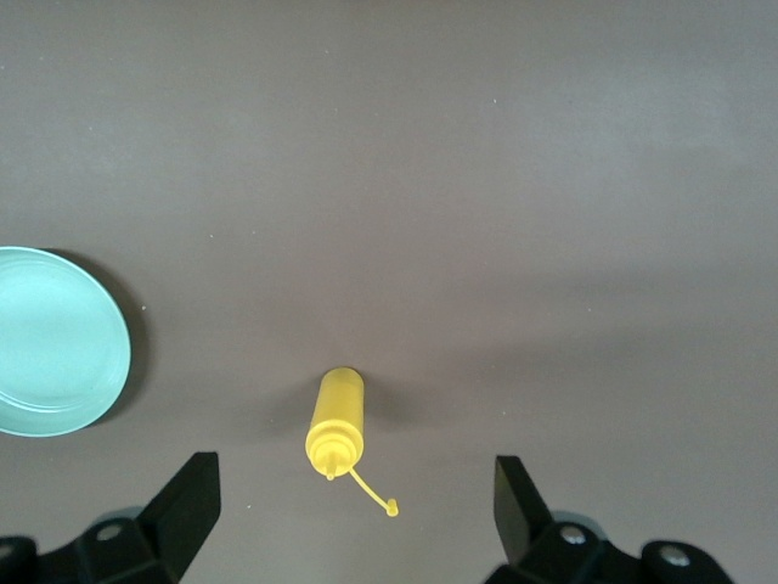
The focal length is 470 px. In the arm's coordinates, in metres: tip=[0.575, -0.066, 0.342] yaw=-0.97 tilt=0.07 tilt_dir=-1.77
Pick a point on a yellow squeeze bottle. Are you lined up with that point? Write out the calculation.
Yellow squeeze bottle: pixel (333, 443)
Where the gripper would land: (362, 297)
Offset right in the picture ≈ -0.025 m
Offset up in the picture ≈ -0.092 m
Picture right, in the arm's axes = (cos(yaw), sin(yaw)) = (cos(-0.97), sin(-0.97)) = (0.565, -0.825)
Picture up, in the arm's axes = (-sin(yaw), cos(yaw)) = (0.825, 0.565)
Move = offset right × picture right + offset up × picture up = -0.025 × (0.565, -0.825) + (-0.092) × (0.825, 0.565) = (-0.090, -0.031) m
New position = tip + move = (0.575, -0.066) + (-0.090, -0.031) = (0.485, -0.097) m
Distance to move = √((-0.090)² + (-0.031)²) = 0.095 m
Lined up (within 0.02 m)? 0.095 ≥ 0.02, so no
